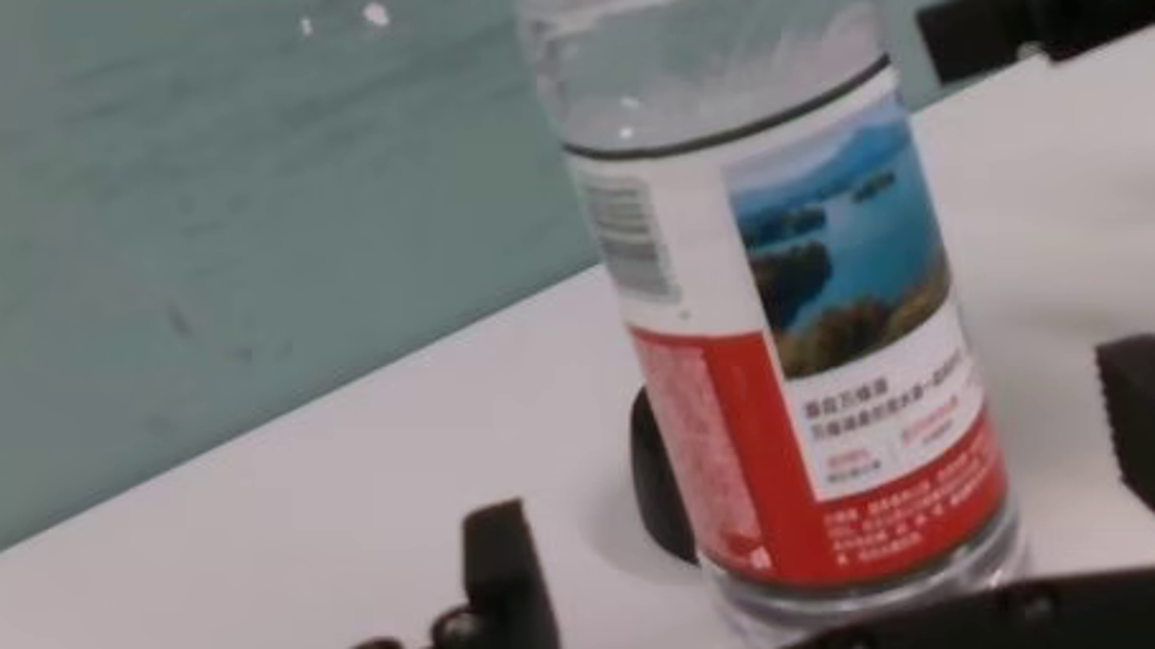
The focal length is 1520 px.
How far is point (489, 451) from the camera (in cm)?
47.4
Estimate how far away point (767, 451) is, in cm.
27.7
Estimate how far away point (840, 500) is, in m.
0.275
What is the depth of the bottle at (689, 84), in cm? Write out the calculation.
True span ~ 5.9 cm
Edges: (553, 122), (877, 34)
Span in the image = sqrt((877 - 553)**2 + (122 - 34)**2) = 336 px
Distance from the camera = focal length * true span / span in the image = 1520 * 5.9 / 336 = 26.7 cm
